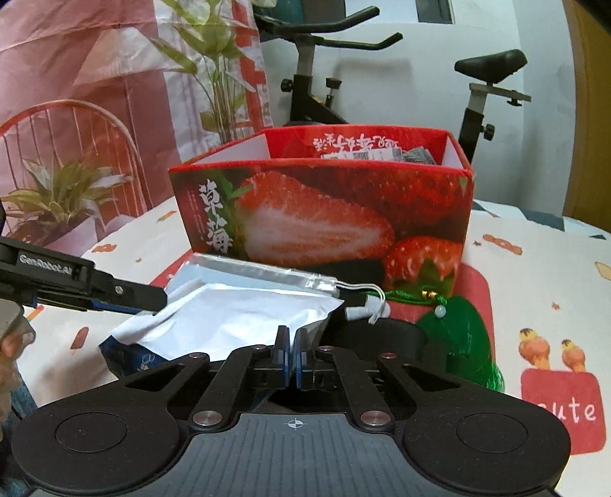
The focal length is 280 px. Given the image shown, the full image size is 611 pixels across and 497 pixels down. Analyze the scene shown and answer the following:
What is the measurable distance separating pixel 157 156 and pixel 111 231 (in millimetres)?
198

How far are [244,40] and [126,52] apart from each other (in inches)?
15.94

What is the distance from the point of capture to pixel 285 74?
1.086 meters

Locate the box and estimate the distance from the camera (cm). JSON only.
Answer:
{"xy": [325, 218], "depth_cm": 24.2}

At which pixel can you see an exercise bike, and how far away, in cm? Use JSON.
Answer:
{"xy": [301, 95], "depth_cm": 87.4}

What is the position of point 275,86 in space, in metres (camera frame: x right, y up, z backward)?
(-0.074, 0.825, -1.113)

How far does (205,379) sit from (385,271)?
20.0 centimetres

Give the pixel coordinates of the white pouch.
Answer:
(237, 314)

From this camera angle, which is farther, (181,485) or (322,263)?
(322,263)

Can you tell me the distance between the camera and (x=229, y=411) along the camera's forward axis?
2.29 inches

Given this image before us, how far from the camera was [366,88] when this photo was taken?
3.255ft

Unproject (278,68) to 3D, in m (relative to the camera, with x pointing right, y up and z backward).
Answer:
(-0.062, 0.915, -1.081)

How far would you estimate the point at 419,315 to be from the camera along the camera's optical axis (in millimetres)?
237

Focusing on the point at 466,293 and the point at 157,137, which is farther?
the point at 157,137

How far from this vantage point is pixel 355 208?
22.4 centimetres

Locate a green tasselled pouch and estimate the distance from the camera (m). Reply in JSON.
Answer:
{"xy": [462, 329], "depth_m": 0.154}

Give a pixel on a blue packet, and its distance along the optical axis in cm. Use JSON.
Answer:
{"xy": [130, 356], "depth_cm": 16.7}

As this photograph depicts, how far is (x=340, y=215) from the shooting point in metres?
0.234

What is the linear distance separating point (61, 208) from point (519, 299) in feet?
2.280

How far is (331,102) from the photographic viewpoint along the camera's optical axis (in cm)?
85.5

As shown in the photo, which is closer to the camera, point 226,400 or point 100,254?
point 226,400

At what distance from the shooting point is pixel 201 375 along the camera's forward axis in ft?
0.262
